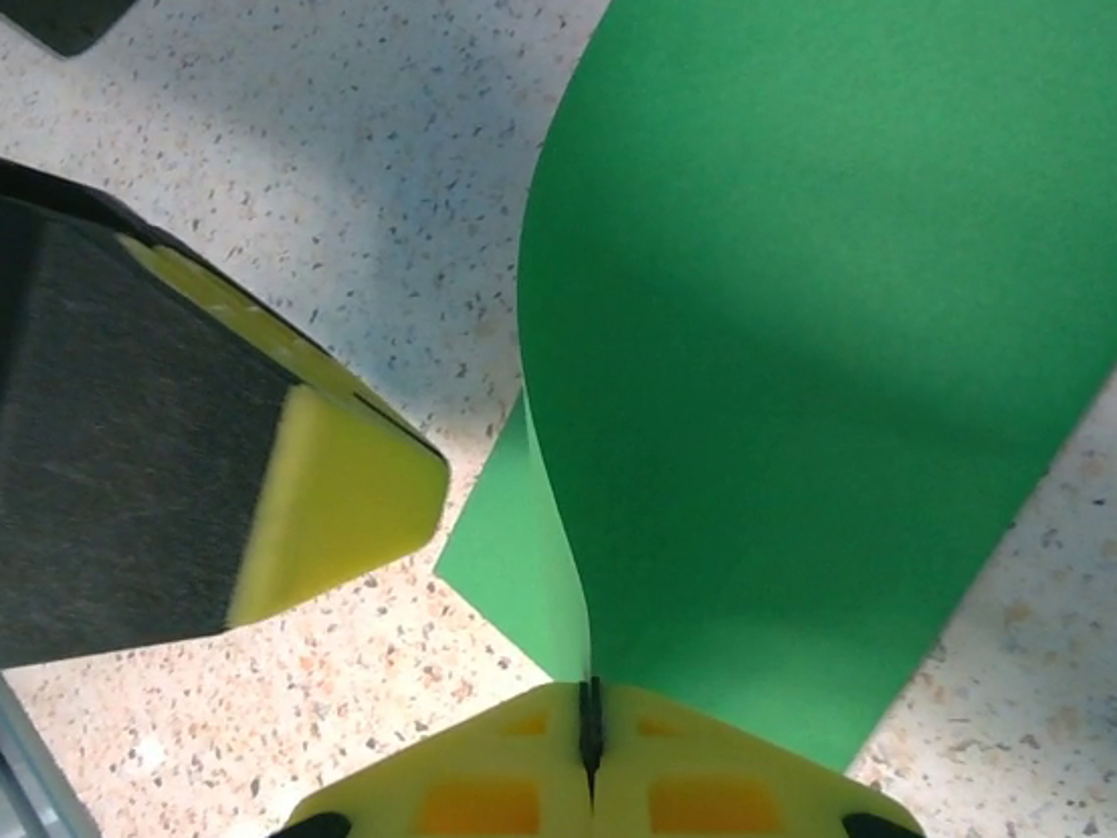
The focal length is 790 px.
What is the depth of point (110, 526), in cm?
10.0
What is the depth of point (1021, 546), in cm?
12.5
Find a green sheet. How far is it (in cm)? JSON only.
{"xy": [869, 194], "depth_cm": 14.1}
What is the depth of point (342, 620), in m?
0.205
